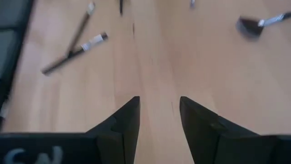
[INFO] lateral correction for the tufted brush at pixel x=254, y=25: Right
[INFO] left or right the crossed brushes at pixel x=72, y=53: Left
[INFO] vertical aim offset for the crossed brushes at pixel x=72, y=53, gripper frame: 8 mm up
